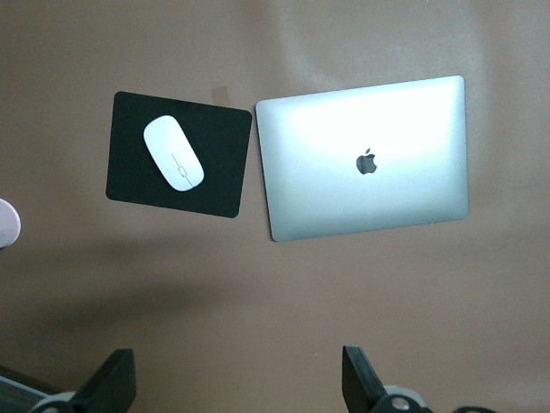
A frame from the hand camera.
[request] To aim at the silver-grey laptop, where should the TCP go, across and up or down? Give it in centimetres.
[reply] Translate 17.0 cm to the right and 12.5 cm up.
[request] What is the forward (approach-axis) distance from the jaw tips to the silver-grey laptop? Give it in centimetres.
[reply] I'd say 37.2 cm.
